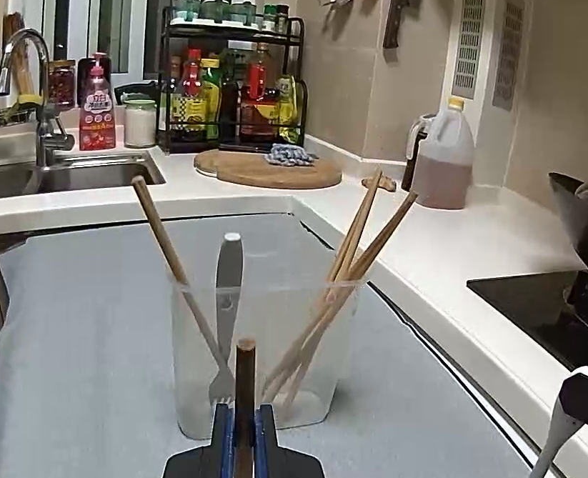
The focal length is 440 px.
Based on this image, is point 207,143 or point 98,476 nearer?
point 98,476

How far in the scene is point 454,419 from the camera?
40.6 cm

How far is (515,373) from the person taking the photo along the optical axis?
40.4 cm

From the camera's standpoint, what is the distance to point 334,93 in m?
1.126

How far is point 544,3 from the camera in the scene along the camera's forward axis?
854mm

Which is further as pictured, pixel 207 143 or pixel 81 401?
pixel 207 143

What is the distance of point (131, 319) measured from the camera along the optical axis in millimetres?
495

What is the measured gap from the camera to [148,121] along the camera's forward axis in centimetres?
117.8

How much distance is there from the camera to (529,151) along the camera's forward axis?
98.2cm

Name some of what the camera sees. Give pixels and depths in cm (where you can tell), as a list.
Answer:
- grey mat (88, 343): 44.0 cm
- metal fork (227, 300): 29.7 cm
- wooden chopstick (243, 386)
- tabletop (445, 271): 62.3 cm
- clear container (334, 336)

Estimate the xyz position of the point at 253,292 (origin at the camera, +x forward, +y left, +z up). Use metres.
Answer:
(0.300, 0.028, -0.037)

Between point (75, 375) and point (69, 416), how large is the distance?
6.0 cm

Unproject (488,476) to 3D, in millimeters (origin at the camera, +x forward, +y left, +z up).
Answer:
(337, -189, -211)

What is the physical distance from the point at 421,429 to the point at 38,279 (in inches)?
21.24

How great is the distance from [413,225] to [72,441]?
67.2 centimetres

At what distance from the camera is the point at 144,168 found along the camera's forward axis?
1091mm

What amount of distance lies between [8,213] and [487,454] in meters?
0.794
